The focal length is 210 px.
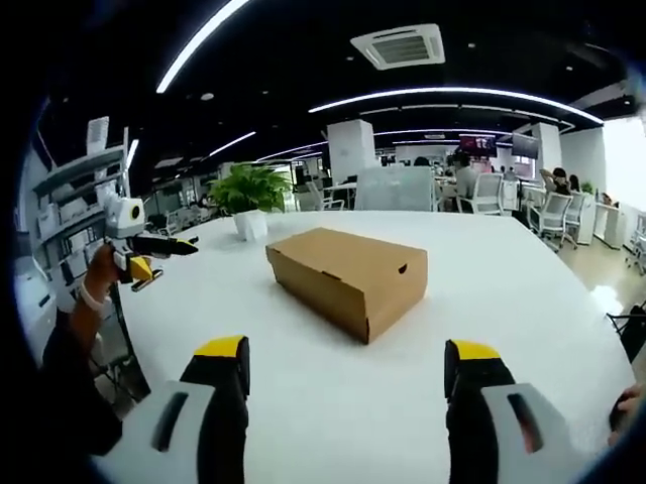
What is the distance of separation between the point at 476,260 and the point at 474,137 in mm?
3149

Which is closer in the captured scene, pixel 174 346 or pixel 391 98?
pixel 174 346

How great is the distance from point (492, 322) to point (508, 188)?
4.04 meters

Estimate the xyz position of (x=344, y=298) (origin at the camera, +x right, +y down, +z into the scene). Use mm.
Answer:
(7, 69, 273)

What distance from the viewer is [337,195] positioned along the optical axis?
4.06 meters

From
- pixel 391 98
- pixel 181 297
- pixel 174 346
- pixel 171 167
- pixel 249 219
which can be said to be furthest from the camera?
pixel 171 167

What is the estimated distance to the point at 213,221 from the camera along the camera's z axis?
161.1cm

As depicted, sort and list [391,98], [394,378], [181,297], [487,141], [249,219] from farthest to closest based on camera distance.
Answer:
[391,98] > [487,141] > [249,219] > [181,297] > [394,378]

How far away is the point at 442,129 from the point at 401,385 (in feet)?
20.32

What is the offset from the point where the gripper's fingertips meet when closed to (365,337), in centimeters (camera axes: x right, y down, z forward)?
(2.4, 6.8, 14.0)

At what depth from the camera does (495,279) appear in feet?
1.20

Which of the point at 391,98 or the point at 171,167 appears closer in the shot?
the point at 391,98

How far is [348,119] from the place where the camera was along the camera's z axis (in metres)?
4.81

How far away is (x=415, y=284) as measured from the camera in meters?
0.32

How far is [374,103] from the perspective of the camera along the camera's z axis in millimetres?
3944

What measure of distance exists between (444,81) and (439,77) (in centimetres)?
18.3

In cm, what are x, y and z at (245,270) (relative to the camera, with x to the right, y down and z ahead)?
(-26.8, 7.0, 56.3)

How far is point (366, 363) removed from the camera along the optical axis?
9.56 inches

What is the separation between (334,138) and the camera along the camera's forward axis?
4.93 meters

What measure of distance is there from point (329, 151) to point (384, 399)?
552.6 centimetres

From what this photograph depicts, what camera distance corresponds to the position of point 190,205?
15.516ft

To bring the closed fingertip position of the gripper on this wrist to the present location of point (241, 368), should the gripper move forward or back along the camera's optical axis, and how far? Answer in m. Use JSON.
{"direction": "back", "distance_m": 0.050}

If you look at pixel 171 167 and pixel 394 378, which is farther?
pixel 171 167

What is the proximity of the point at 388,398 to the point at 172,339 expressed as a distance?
387mm

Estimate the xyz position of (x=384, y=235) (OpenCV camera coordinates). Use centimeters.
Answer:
(15.5, -3.8, 72.6)

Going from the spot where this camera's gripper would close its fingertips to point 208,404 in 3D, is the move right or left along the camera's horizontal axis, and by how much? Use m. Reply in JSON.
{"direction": "left", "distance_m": 0.055}

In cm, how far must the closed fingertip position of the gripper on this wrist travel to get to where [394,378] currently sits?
14.5
